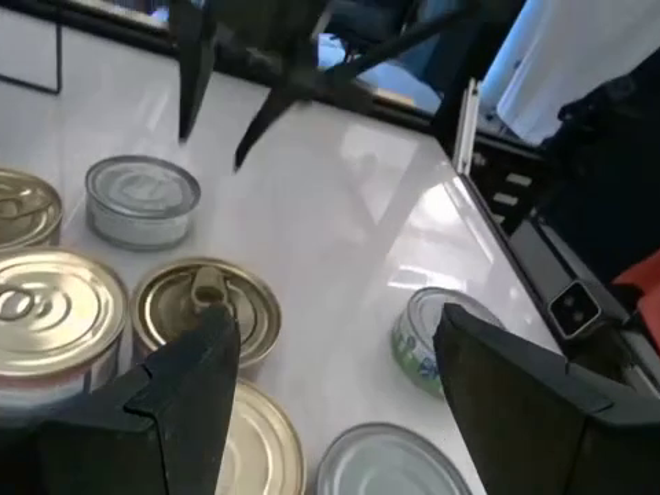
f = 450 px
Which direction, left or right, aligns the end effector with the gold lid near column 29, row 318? left
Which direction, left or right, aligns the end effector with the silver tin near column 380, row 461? right
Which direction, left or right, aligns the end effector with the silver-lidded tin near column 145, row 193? left
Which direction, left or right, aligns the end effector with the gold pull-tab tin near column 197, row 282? left
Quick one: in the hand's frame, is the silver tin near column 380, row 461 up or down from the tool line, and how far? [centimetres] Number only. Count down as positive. 12.4
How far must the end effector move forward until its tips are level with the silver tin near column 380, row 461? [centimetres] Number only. 8.2
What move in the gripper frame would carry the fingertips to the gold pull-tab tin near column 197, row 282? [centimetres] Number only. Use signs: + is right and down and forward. [-7.0, 5.4, 15.1]
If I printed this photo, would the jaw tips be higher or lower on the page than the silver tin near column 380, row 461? higher
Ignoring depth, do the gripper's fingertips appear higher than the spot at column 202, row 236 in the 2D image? no
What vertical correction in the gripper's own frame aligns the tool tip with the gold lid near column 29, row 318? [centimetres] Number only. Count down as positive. 4.9
